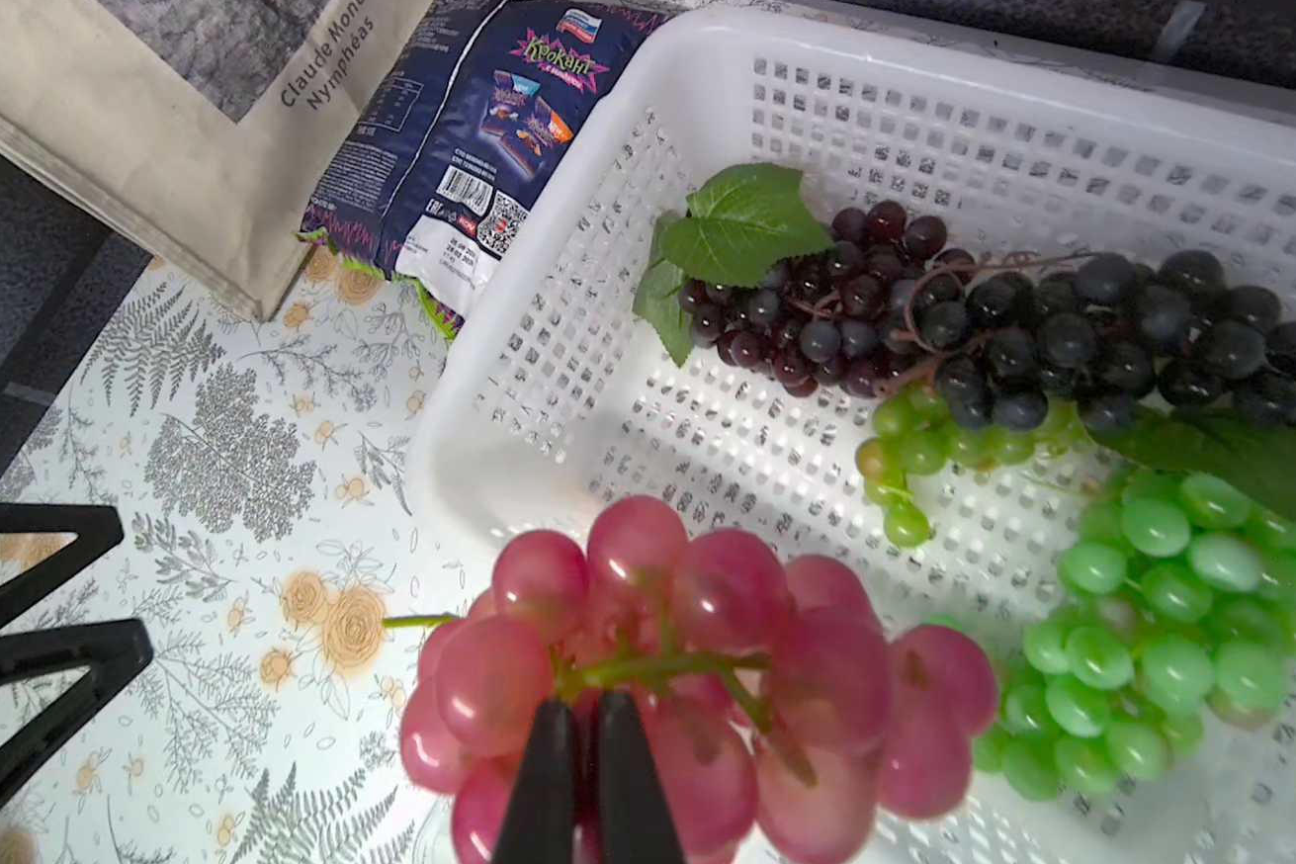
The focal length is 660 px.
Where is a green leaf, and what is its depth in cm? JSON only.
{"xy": [747, 224], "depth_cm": 32.0}
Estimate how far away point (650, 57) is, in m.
0.320
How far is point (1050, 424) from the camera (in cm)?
27.9
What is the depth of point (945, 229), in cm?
31.2
